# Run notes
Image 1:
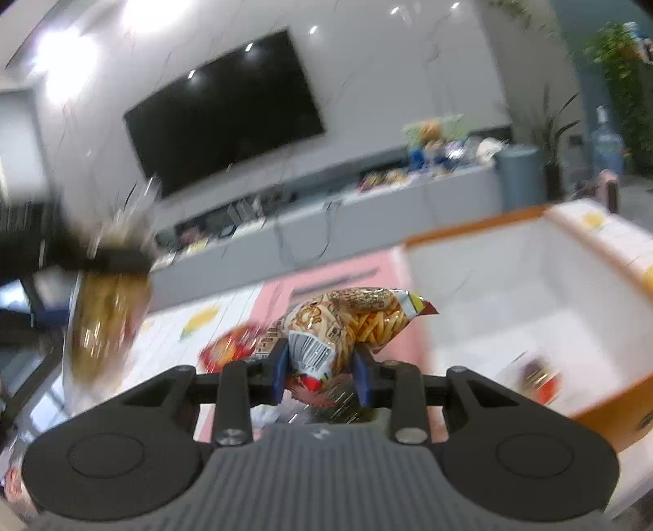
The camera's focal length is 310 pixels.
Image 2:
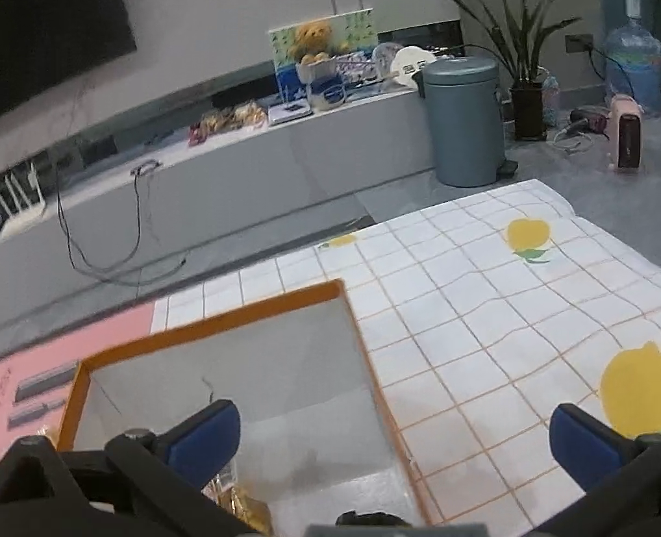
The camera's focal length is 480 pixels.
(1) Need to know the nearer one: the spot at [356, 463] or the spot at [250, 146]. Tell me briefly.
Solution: Going with the spot at [356, 463].
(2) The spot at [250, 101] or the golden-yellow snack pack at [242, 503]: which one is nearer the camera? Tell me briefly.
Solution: The nearer one is the golden-yellow snack pack at [242, 503].
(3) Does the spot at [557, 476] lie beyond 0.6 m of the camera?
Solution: No
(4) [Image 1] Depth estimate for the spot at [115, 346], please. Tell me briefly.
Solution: Somewhere near 0.13 m.
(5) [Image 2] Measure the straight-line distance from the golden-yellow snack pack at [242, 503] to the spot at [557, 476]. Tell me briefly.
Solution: It comes to 0.22 m.
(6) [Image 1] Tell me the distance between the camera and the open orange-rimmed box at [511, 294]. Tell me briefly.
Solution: Maybe 0.38 m.
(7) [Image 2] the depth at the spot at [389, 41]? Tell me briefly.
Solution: The camera is 1.70 m from the spot at [389, 41].
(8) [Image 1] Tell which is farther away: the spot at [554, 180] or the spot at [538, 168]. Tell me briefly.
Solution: The spot at [554, 180] lies farther out.
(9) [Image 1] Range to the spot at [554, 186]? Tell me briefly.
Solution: The camera is 1.47 m from the spot at [554, 186].
